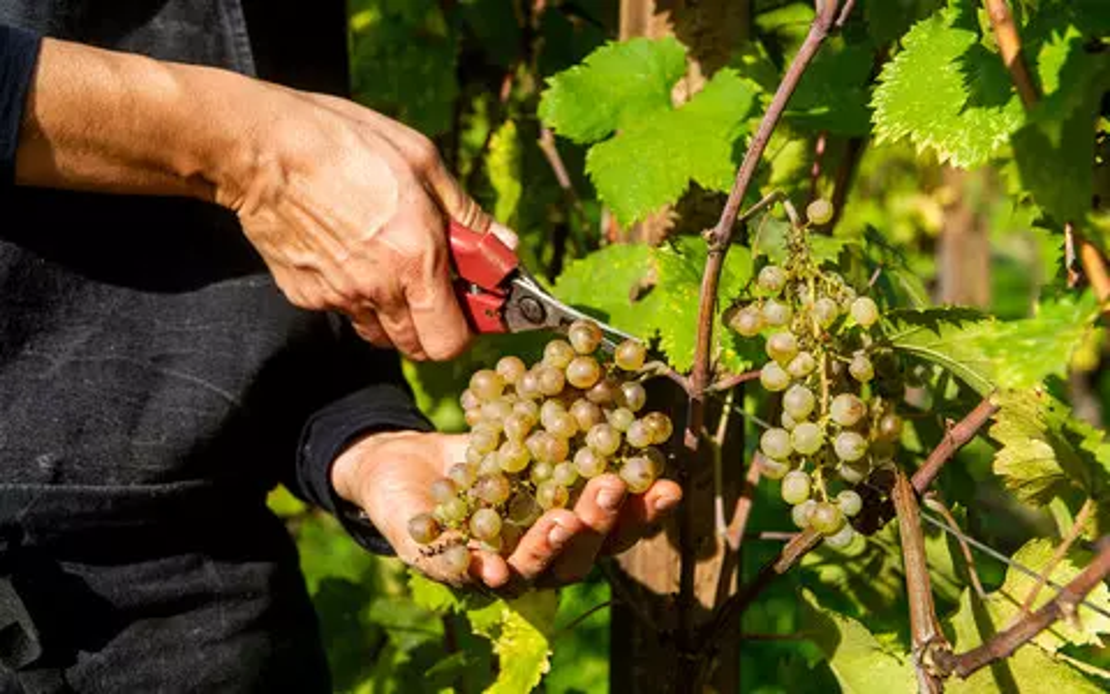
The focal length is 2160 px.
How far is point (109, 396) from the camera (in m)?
1.25
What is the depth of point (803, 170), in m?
1.43
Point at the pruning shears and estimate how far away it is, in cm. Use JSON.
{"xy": [507, 290], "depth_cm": 118.7}
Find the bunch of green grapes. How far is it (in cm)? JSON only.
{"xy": [822, 387], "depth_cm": 108.2}
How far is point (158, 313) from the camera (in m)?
1.28
